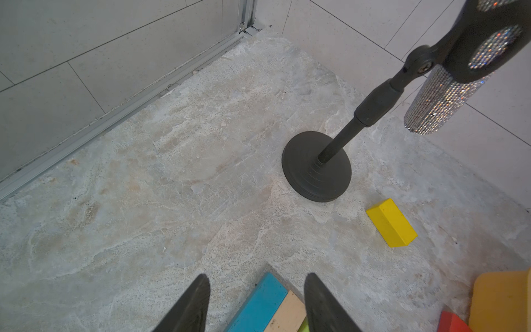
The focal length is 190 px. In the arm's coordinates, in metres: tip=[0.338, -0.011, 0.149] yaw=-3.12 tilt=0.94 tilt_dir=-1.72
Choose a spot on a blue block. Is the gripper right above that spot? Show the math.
Blue block: pixel (255, 314)
Spot straight below the gripper: (232, 274)
Gap right in the picture ≈ 0.025 m
Gap up in the picture ≈ -0.035 m
Picture right, in the arm's axes = (cos(yaw), sin(yaw)) = (cos(-3.12), sin(-3.12)) = (-1.000, -0.022)
Picture up, in the arm's axes = (-sin(yaw), cos(yaw)) = (0.022, -1.000)
Move = gap right * picture right + gap up * picture up = 0.025 * (-1.000, -0.022) + (-0.035) * (0.022, -1.000) = (-0.026, 0.034) m
Goal = tip + move = (0.338, -0.011) + (-0.026, 0.034) = (0.312, 0.023) m
Length of the move = sqrt((-0.026)^2 + 0.034^2) = 0.043 m
Lined up (within 0.02 m)? 0.043 >= 0.02, so no
